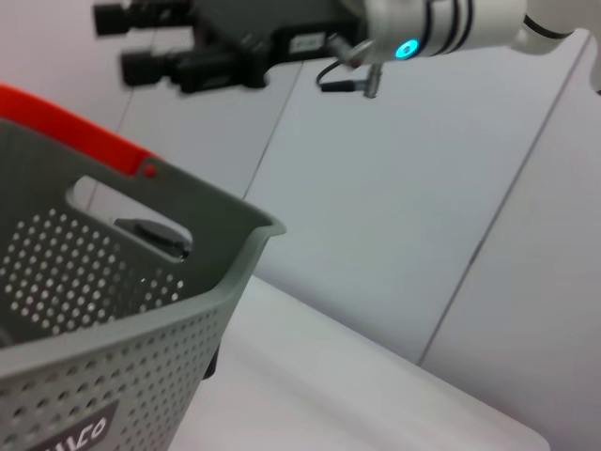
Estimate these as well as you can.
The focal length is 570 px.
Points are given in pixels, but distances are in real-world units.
Please give distance of the spot at [65, 132] from the spot at [248, 145]. -> 50.7 cm
depth of the spot at [157, 424] -> 32.0 cm
Estimate the camera's range to the spot at [65, 132]. -> 43.9 cm
What's the camera depth reading for the spot at [292, 291]? -> 98.3 cm
